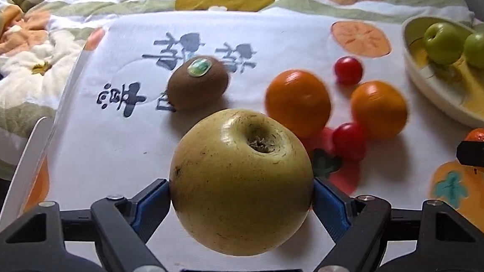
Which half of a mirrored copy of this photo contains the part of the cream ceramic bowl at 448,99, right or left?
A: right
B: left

B

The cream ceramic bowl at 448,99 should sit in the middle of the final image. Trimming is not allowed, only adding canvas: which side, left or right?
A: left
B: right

B

